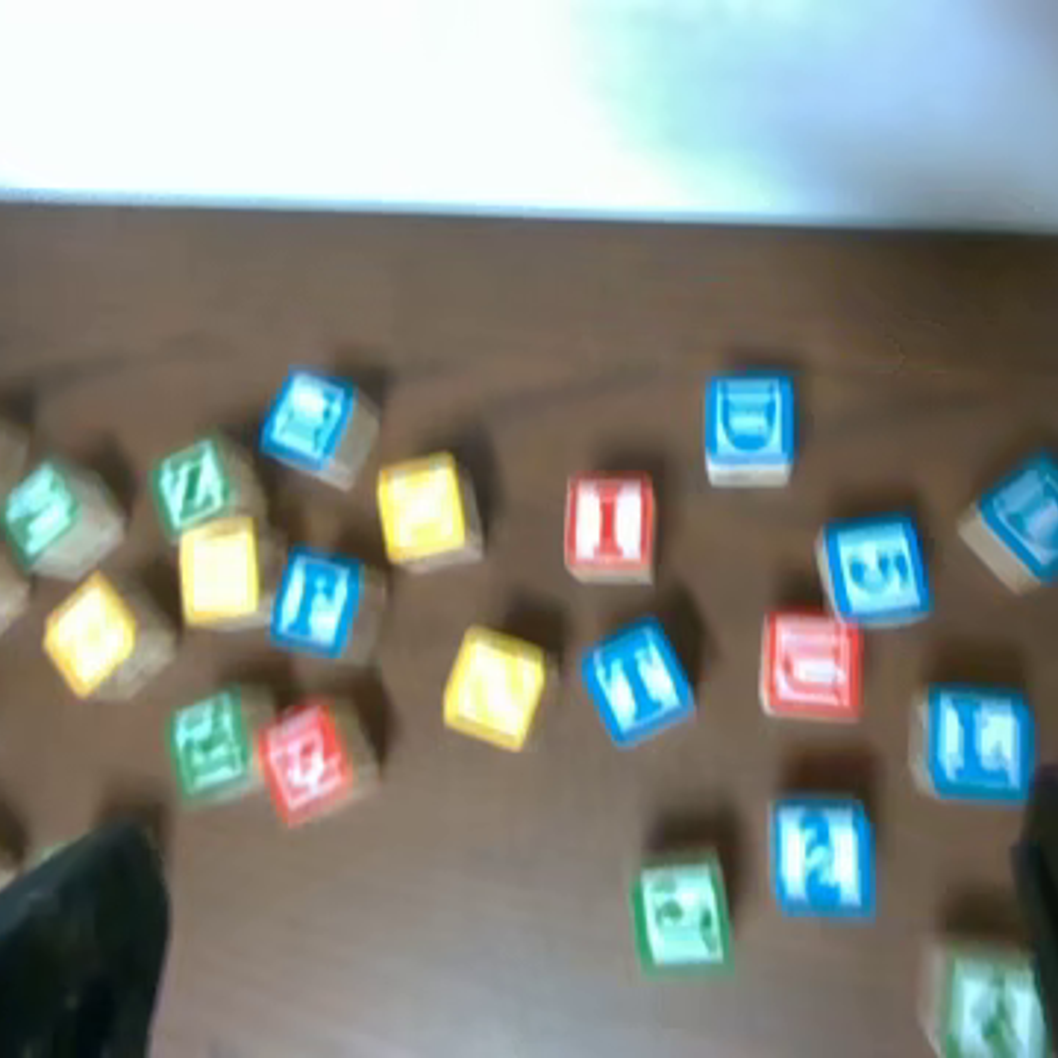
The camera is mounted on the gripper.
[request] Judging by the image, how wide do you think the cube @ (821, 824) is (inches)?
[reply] 1.2 in
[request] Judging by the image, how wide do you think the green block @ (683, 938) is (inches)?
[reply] 1.2 in
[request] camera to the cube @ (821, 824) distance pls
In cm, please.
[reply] 30.6 cm
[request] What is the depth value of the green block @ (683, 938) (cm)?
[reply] 30.6 cm
